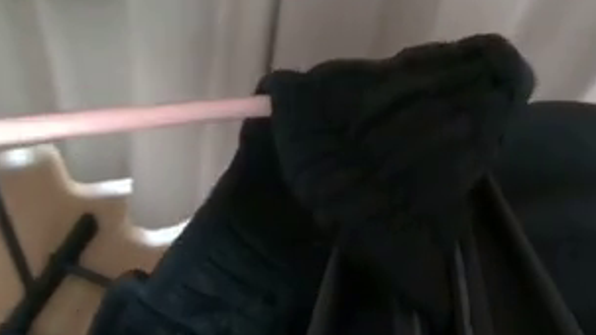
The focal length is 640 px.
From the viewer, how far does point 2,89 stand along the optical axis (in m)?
1.229

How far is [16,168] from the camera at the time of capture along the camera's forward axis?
1.515 meters

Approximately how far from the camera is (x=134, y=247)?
4.719 feet

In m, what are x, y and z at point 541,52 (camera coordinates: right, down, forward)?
(0.291, -0.137, 0.727)

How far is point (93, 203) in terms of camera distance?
148.9 cm

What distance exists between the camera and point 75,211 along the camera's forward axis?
147.1 centimetres

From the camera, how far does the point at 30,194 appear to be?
1478 mm

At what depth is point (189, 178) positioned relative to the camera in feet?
4.100

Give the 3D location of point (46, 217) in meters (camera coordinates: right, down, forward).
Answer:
(-0.545, 0.111, 1.449)

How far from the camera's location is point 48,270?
1.357 m

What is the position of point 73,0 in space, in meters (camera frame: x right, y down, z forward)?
(-0.320, -0.240, 0.965)

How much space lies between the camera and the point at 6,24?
106.5cm
